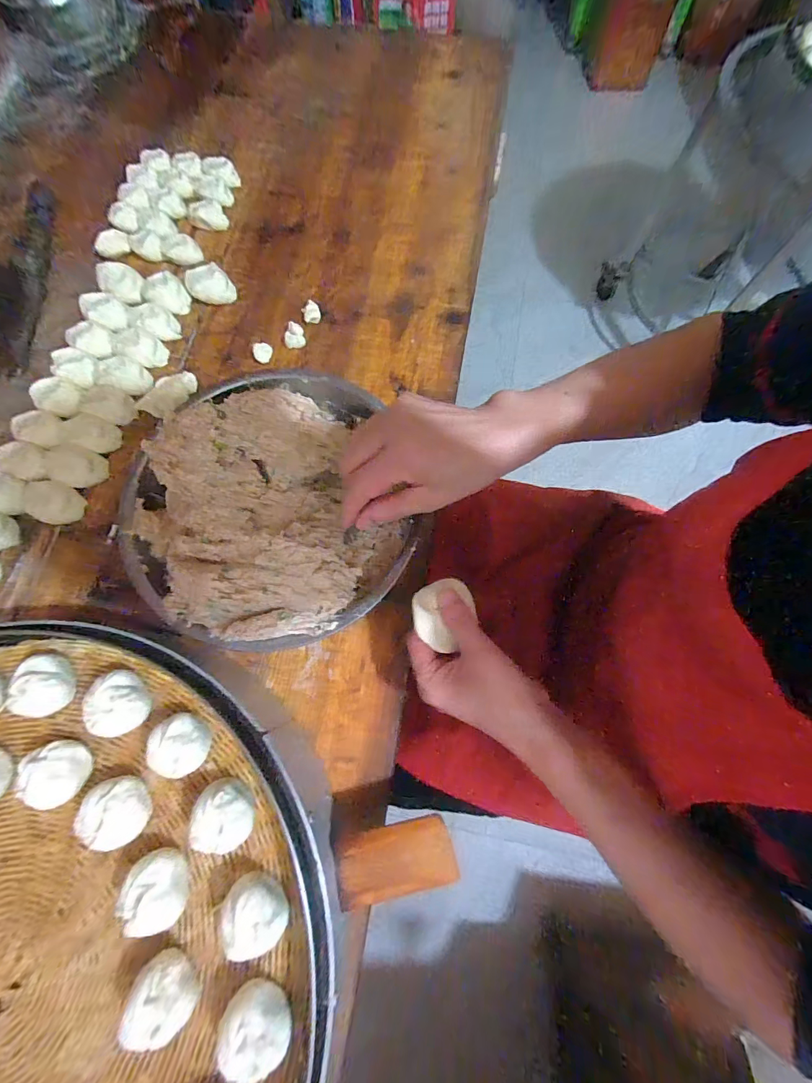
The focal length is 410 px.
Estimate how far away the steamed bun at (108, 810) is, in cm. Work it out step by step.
Edge pixels: (76, 814), (151, 814)
Real size ≈ 5.3 cm
Apparent size = 151 - 76 = 75 px
Depth = focal length × real size / apparent size = 410 × 5.3 / 75 = 29.0 cm
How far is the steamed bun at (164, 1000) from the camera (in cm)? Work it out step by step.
Edge pixels: (177, 948), (129, 1053)
Real size ≈ 7.3 cm
Apparent size = √((177 - 129)² + (1053 - 948)²) = 115 px
Depth = focal length × real size / apparent size = 410 × 7.3 / 115 = 26.0 cm
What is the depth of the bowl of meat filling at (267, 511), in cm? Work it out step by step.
Edge pixels: (120, 522), (413, 522)
Real size ≈ 26.6 cm
Apparent size = 413 - 120 = 293 px
Depth = focal length × real size / apparent size = 410 × 26.6 / 293 = 37.2 cm
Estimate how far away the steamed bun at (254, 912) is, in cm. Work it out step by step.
Edge pixels: (252, 871), (252, 961)
Real size ≈ 5.8 cm
Apparent size = 961 - 871 = 90 px
Depth = focal length × real size / apparent size = 410 × 5.8 / 90 = 26.4 cm
